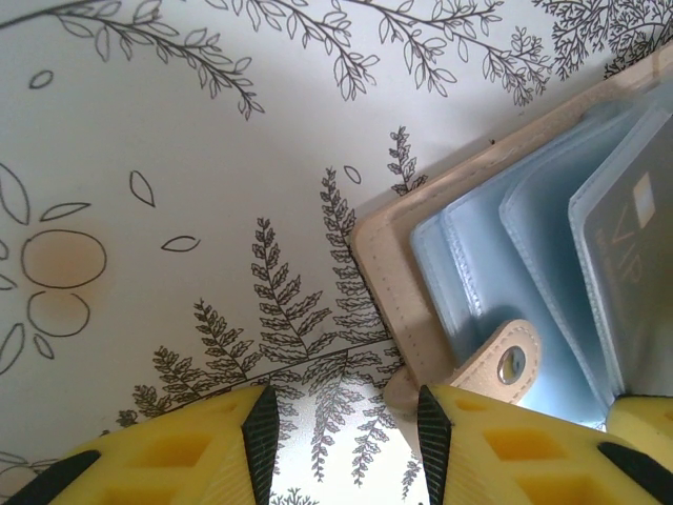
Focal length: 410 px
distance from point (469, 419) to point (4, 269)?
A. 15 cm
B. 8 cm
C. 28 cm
B.

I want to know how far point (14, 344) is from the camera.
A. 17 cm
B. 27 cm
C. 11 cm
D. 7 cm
D.

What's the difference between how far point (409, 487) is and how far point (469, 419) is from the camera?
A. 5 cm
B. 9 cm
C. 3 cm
A.

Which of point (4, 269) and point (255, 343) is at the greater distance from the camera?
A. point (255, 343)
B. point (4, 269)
A.

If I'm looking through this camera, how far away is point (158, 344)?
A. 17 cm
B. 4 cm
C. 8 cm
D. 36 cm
C.

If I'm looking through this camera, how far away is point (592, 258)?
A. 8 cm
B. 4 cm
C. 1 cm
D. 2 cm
A.

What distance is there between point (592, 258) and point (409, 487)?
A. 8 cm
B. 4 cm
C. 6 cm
A.

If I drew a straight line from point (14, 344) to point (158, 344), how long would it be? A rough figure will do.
2 cm

